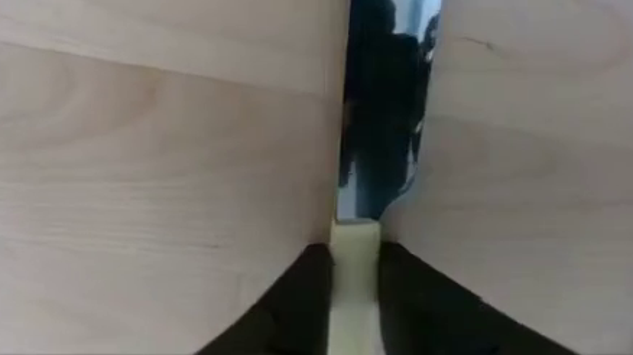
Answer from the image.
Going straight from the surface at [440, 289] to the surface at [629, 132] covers 47 mm.
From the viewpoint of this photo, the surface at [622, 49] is 81 mm away.
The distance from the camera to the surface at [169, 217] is 99 mm.
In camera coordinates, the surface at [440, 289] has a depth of 79 mm.
